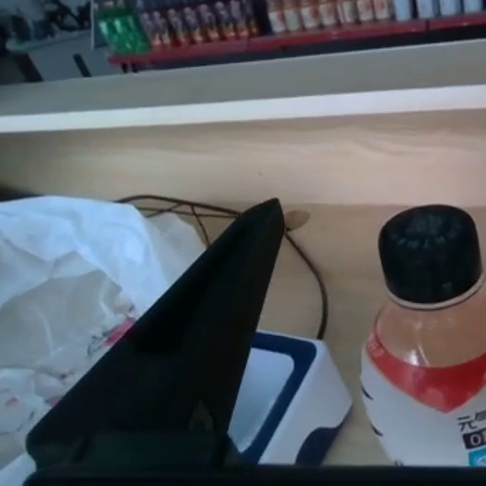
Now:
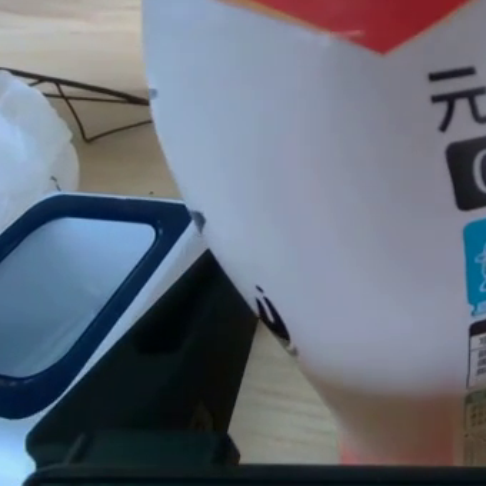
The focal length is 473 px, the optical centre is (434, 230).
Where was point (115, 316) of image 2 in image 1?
[276, 422]
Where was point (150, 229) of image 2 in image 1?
[290, 358]
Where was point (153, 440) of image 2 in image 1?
on the gripper
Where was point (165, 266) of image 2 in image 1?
[302, 388]
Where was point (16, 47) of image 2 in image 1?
[159, 171]
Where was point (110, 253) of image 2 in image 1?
[267, 375]
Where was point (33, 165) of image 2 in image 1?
hidden
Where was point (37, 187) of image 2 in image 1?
hidden
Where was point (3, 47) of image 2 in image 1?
[150, 171]
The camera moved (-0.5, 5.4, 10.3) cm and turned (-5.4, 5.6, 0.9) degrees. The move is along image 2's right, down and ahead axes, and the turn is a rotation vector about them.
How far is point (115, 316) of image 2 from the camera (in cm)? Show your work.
Same point in image 1: (276, 422)
Lens distortion: small
Without the rotation = (276, 422) rotated by (5.4, -5.6, -0.9) degrees = (232, 381)
Disparity in x = 232 − 115 = 117 px
Pixels from centre = 232 − 434 = -202 px
Depth = (focal length × move right − pixels from centre × move ahead) / disparity = (473 × (-0.5) − (-202) × 10.3) / 117 = (-236.5 − (-2080.6)) / 117 = 1844.1 / 117 = 15.8 cm
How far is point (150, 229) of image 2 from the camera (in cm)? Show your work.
Same point in image 1: (290, 358)
Lens distortion: small
Without the rotation = (290, 358) rotated by (5.4, -5.6, -0.9) degrees = (243, 317)
Disparity in x = 243 − 150 = 93 px
Pixels from centre = 243 − 434 = -191 px
Depth = (focal length × move right − pixels from centre × move ahead) / disparity = (473 × (-0.5) − (-191) × 10.3) / 93 = (-236.5 − (-1967.3)) / 93 = 1730.8 / 93 = 18.6 cm
